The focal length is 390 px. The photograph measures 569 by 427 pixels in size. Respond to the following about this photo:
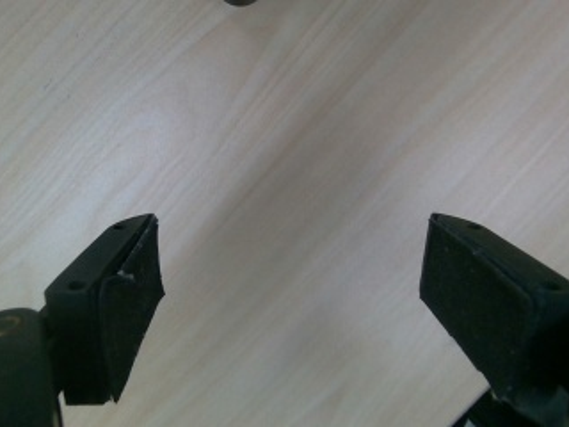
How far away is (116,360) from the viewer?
0.069 metres

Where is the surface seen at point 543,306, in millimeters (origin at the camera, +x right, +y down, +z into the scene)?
(43, 16, 68)

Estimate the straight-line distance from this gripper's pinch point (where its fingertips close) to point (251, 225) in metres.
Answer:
0.097

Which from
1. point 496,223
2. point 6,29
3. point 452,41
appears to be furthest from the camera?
point 496,223

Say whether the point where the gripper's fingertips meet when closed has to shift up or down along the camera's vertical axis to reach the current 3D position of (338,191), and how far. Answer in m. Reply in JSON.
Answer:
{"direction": "up", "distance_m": 0.020}

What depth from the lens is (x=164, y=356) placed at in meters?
0.212

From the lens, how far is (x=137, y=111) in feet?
0.618

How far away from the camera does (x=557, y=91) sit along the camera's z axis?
0.228 metres

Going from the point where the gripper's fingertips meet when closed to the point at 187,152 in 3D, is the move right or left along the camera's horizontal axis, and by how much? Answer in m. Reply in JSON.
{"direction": "left", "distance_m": 0.050}

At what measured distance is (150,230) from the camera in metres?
0.090

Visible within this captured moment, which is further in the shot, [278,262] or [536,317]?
[278,262]

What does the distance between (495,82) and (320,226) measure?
124 mm

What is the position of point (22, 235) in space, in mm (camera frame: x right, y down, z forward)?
(-135, 11, 187)

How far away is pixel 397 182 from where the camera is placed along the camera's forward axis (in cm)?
22.0

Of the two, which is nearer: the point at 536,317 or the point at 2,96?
the point at 536,317

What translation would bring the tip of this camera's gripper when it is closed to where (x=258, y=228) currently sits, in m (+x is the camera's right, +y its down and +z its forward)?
(-0.014, 0.001, 0.096)

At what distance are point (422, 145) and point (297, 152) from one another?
0.070 meters

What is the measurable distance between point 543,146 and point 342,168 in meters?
0.119

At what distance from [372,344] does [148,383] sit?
133mm

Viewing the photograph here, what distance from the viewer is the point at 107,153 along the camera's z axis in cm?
18.9

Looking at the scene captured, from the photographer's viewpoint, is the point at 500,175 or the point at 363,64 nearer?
the point at 363,64

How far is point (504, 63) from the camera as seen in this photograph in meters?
0.220

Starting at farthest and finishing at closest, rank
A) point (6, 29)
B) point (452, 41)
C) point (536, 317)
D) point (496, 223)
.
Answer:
point (496, 223), point (452, 41), point (6, 29), point (536, 317)

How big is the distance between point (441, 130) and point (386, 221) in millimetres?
58

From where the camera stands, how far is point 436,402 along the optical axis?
25.0 centimetres

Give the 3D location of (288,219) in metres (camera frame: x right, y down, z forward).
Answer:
(0.002, 0.003, 0.212)

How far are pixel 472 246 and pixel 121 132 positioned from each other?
16.7 cm
